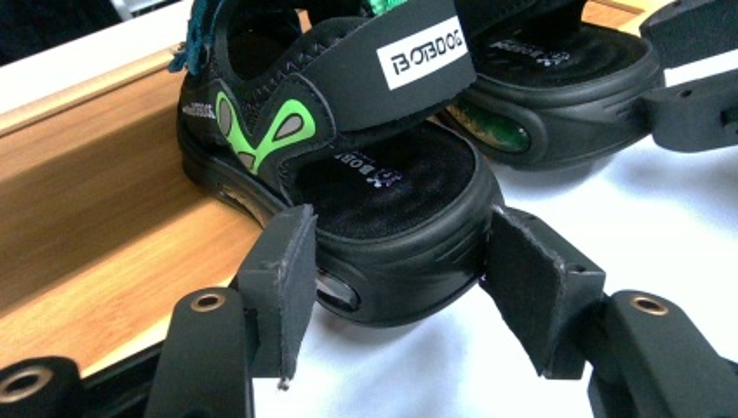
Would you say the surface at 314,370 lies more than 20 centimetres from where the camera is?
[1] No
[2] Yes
1

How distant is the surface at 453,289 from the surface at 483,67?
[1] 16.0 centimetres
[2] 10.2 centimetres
2

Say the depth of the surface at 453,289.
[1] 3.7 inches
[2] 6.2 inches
1

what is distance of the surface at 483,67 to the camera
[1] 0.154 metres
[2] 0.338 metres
1

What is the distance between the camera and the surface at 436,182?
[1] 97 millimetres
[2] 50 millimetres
1

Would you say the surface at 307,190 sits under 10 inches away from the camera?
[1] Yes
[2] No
1

